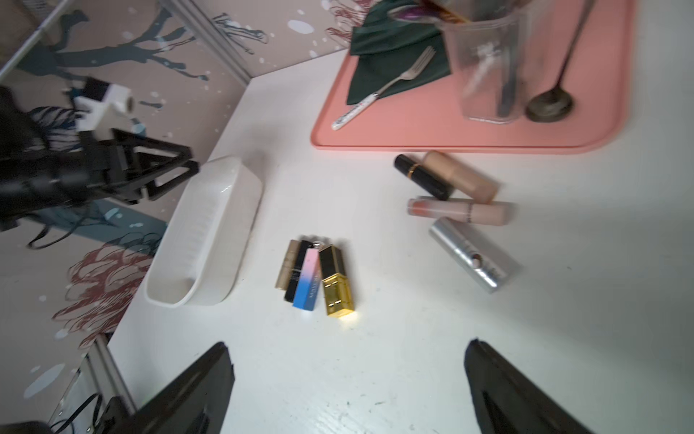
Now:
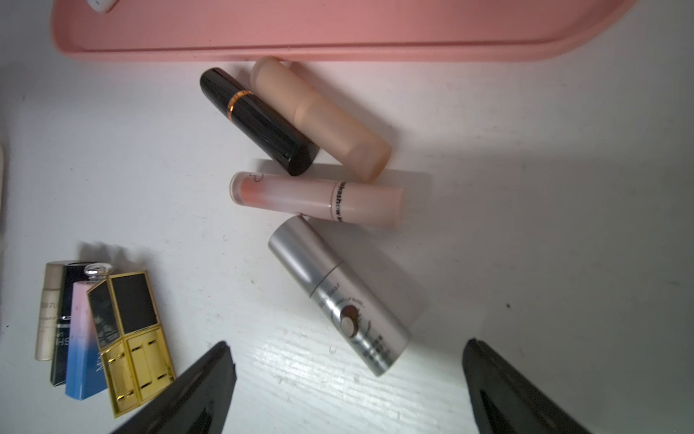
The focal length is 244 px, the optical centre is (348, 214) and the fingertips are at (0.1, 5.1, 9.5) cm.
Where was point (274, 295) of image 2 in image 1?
[422, 262]
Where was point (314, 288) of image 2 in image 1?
[453, 249]
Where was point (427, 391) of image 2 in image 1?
[520, 307]
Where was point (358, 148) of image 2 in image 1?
[479, 188]
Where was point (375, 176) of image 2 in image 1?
[488, 201]
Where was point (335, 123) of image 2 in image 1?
[468, 177]
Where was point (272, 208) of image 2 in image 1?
[428, 216]
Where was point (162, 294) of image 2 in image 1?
[350, 261]
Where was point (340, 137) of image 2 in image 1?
[470, 183]
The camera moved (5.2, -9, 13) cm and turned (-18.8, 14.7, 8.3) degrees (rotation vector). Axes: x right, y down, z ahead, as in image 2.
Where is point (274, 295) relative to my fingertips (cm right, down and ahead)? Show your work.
In image 1: (422, 262)
Lens distortion: small
With the camera's turn undone = (422, 262) rotated by (18.8, -14.7, -8.3) degrees = (357, 174)
Shift in y = 174 − 295 = -121 px
Pixels from centre = 174 − 214 = -40 px
Depth = (focal length × move down − pixels from centre × move ahead) / shift = (244 × (-9) − (-40) × 13) / (-121) = (-2196 − (-520)) / (-121) = -1676 / (-121) = 13.9 cm
Right of the camera ≈ -4.2 cm
Down from the camera ≈ 4.3 cm
From the fingertips = (right, down, depth) − fingertips = (-4.2, 4.3, 13.9) − (0.1, 5.1, 9.5) = (-4.3, -0.8, 4.4) cm
Between the fingers? no
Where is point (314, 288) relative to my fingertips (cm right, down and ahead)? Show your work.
In image 1: (453, 249)
Lens distortion: small
With the camera's turn undone = (453, 249) rotated by (18.8, -14.7, -8.3) degrees = (384, 158)
Shift in y = 158 − 288 = -130 px
Pixels from centre = 158 − 214 = -56 px
Depth = (focal length × move down − pixels from centre × move ahead) / shift = (244 × (-9) − (-56) × 13) / (-130) = (-2196 − (-728)) / (-130) = -1468 / (-130) = 11.3 cm
Right of the camera ≈ -1.6 cm
Down from the camera ≈ 3.2 cm
From the fingertips = (right, down, depth) − fingertips = (-1.6, 3.2, 11.3) − (0.1, 5.1, 9.5) = (-1.7, -1.9, 1.8) cm
Between the fingers? no
